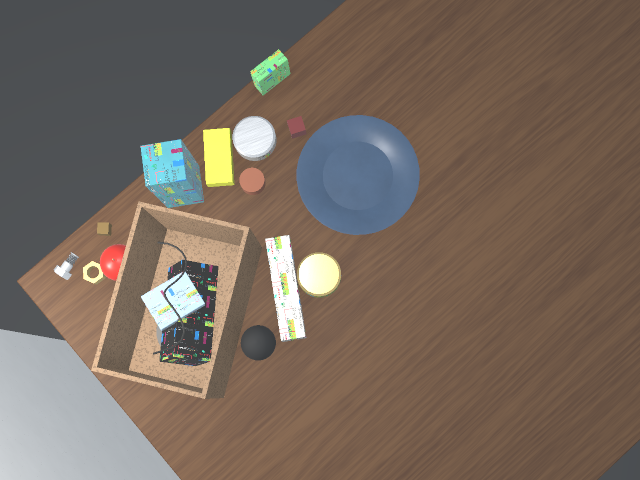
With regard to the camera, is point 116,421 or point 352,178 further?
point 116,421

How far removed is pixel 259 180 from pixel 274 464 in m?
0.55

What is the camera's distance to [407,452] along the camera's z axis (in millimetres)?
1672

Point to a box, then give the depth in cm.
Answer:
[177, 297], 158.8 cm

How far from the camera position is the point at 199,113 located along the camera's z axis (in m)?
2.79

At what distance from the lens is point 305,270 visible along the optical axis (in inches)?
67.00

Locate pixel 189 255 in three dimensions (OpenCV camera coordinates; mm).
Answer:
(-257, 31, 1747)

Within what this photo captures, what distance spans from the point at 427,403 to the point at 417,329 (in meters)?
0.14

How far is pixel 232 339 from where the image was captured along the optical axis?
1638 millimetres

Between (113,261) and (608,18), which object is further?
(608,18)

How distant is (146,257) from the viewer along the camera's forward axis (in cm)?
165.3

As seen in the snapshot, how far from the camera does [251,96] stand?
70.90 inches

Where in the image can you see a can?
(319, 275)

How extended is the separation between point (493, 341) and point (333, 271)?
33.5cm

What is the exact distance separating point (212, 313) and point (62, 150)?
1366 mm

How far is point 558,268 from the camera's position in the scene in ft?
5.64

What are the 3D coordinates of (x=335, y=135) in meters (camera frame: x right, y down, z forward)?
(0.031, -0.208, 1.770)

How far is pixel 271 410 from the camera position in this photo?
1.69 meters

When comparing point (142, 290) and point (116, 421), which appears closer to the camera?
point (142, 290)
